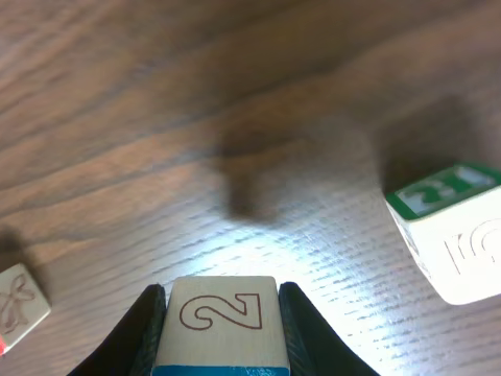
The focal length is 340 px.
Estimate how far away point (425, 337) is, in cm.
13.7
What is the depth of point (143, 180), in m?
0.14
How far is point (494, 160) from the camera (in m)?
0.12
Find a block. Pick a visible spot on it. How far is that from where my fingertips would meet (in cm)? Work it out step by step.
Where the fingertips would meet: pixel (215, 311), depth ≈ 9.5 cm
Block: pixel (461, 212), depth ≈ 9.4 cm
Forward = object depth - fingertip depth = 9.4 - 9.5 = -0.1 cm
Right of the fingertips ≈ 6.9 cm
Down from the fingertips ≈ -2.8 cm
Straight-line distance = √(forward² + right² + down²) = √((-0.1)² + 6.9² + (-2.8)²) = 7.4 cm
